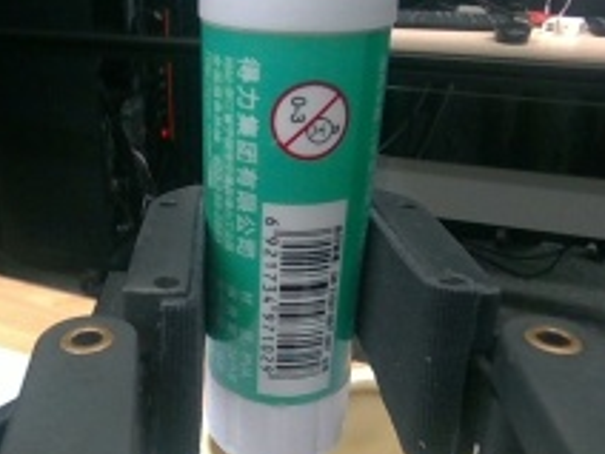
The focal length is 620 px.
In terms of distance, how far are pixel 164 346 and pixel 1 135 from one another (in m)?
1.365

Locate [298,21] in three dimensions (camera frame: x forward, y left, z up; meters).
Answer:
(0.062, 0.001, 0.021)

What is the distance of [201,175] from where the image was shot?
6.611 ft

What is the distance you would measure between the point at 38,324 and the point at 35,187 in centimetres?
103.4

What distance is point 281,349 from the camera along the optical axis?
88mm

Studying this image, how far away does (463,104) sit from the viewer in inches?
74.78

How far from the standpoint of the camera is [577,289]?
6.133 ft

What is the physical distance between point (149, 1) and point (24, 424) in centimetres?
196.1

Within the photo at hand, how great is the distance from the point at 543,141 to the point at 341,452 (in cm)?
186.0

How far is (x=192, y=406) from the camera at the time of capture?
0.074m

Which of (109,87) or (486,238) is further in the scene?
(486,238)

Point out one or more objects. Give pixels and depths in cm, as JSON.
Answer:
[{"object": "green-and-white glue stick", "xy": [298, 144], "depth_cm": 6.7}]

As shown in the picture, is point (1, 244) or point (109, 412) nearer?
point (109, 412)

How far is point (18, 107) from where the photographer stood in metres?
1.263

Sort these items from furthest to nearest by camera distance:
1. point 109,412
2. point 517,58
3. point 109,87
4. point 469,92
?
point 469,92 → point 109,87 → point 517,58 → point 109,412

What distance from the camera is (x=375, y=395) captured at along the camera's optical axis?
20.1 centimetres

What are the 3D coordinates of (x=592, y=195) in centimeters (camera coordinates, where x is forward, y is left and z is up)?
(155.1, -66.5, 7.6)

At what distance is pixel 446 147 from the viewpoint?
1954 mm
